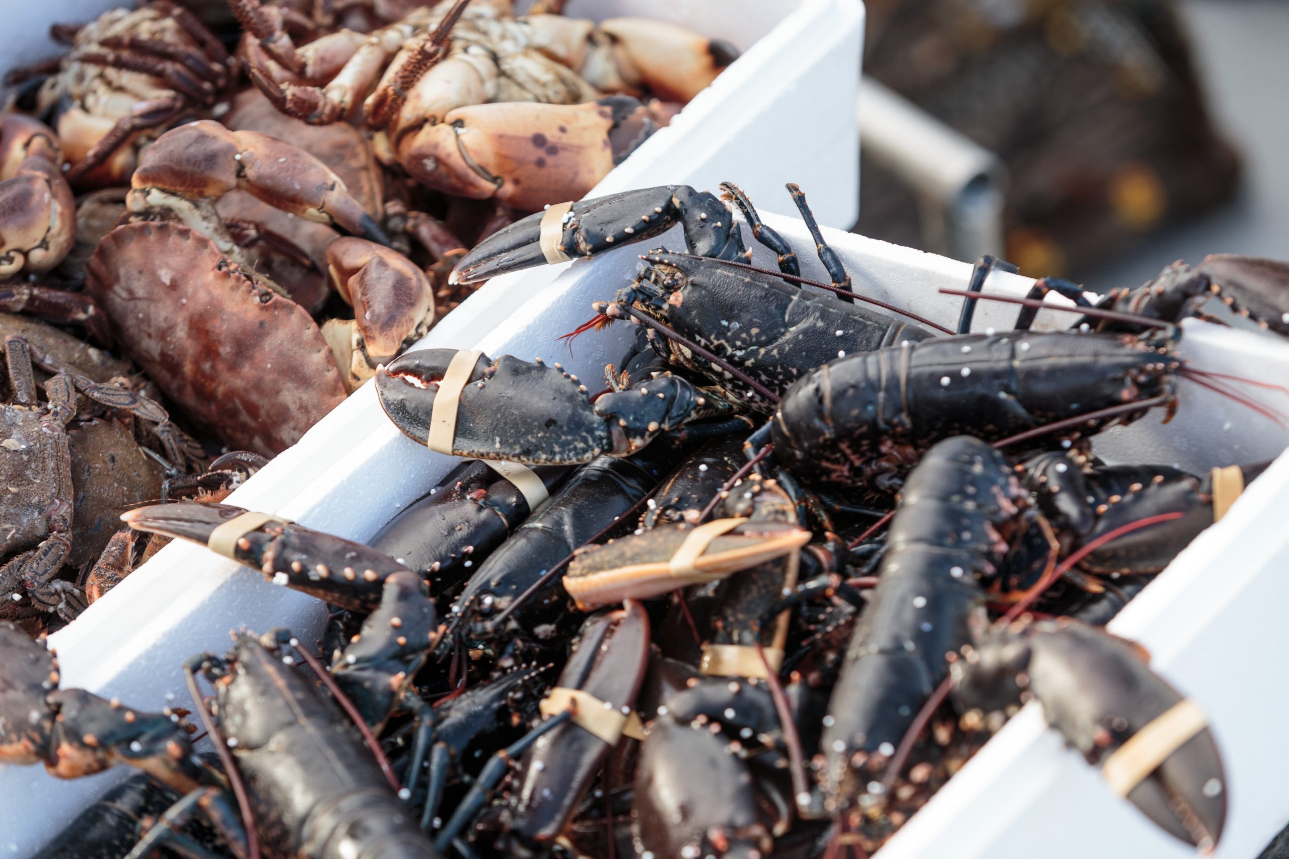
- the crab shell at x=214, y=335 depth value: 72.4 centimeters.
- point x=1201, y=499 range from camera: 52.7 centimeters.
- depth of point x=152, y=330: 74.6 centimeters.
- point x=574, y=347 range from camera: 68.9 centimeters.
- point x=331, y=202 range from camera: 74.9 centimeters.
